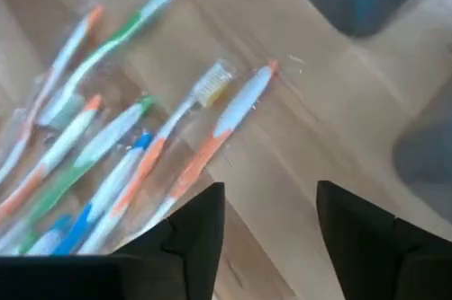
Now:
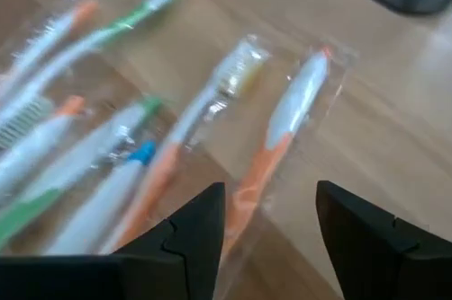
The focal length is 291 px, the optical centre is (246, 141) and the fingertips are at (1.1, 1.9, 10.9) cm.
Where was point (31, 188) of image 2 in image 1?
[78, 158]
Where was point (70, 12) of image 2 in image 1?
[84, 19]
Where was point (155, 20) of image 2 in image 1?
[149, 29]
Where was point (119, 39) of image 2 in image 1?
[123, 47]
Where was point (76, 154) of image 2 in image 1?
[102, 139]
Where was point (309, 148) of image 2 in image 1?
[244, 140]
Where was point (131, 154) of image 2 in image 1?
[136, 141]
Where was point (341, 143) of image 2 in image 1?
[267, 137]
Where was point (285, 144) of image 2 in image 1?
[226, 135]
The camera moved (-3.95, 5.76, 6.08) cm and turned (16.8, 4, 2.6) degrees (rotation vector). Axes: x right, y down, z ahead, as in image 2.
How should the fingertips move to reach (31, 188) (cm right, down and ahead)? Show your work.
Same point in image 1: (78, 158)
Lens distortion: small
With the camera's turn undone = (78, 158) rotated by (-16.8, -4, -2.6) degrees = (40, 260)
Shift in y = 260 − 188 = 72 px
Pixels from centre = 260 − 141 = 119 px
Depth = (focal length × move down − pixels from centre × move ahead) / shift = (291 × 5.76 − 119 × 6.08) / 72 = (1676.16 − 723.52) / 72 = 952.64 / 72 = 13.2 cm
Right of the camera = (x − centre x) × depth / focal length = (31 − 246) × 13.2 / 291 = -9.8 cm
Down from the camera = (y − centre y) × depth / focal length = (188 − 141) × 13.2 / 291 = 2.1 cm
Offset = (right, down, depth) − fingertips = (-9.8, 2.1, 13.2) − (1.1, 1.9, 10.9) = (-10.9, 0.2, 2.3) cm
Is that point where the fingertips would close? no
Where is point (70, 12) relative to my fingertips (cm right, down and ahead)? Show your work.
Same point in image 1: (84, 19)
Lens distortion: small
With the camera's turn undone = (84, 19) rotated by (-16.8, -4, -2.6) degrees = (66, 115)
Shift in y = 115 − 12 = 103 px
Pixels from centre = 115 − 141 = -26 px
Depth = (focal length × move down − pixels from centre × move ahead) / shift = (291 × 5.76 − (-26) × 6.08) / 103 = (1676.16 − (-158.08)) / 103 = 1834.24 / 103 = 17.8 cm
Right of the camera ≈ -10.9 cm
Down from the camera ≈ -8.1 cm
Offset = (right, down, depth) − fingertips = (-10.9, -8.1, 17.8) − (1.1, 1.9, 10.9) = (-12.0, -10.0, 6.9) cm
Is that point where the fingertips would close? no
